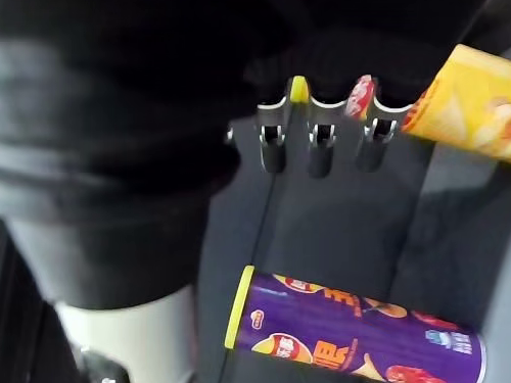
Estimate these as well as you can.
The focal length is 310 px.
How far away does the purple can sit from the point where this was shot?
20.9 cm

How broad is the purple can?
5.5 cm

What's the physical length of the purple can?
18.9 cm

